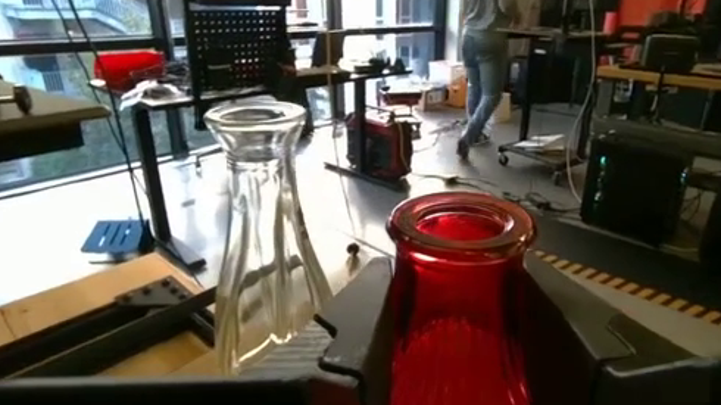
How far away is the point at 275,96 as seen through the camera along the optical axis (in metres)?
2.315

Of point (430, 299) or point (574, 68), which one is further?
point (574, 68)

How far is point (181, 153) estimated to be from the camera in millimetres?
3554

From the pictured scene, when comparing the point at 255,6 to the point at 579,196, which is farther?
the point at 579,196

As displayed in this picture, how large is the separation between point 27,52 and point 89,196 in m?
0.922

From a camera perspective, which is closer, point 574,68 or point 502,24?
point 502,24

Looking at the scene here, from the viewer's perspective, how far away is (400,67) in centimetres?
282.1

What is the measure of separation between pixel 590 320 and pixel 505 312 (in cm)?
2.4

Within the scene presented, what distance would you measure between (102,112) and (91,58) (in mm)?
2751

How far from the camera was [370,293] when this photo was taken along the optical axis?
0.084 m

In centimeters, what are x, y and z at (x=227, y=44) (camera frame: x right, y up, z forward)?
(-53.6, 64.2, 198.8)

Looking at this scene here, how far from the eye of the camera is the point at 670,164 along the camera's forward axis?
2222mm

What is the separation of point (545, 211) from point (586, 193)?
0.260m

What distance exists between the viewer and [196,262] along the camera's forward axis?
2257mm

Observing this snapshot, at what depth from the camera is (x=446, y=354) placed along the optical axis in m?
0.093

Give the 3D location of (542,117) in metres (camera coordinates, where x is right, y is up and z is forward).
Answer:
(1.659, 0.778, 4.190)

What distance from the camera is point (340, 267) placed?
7.340ft

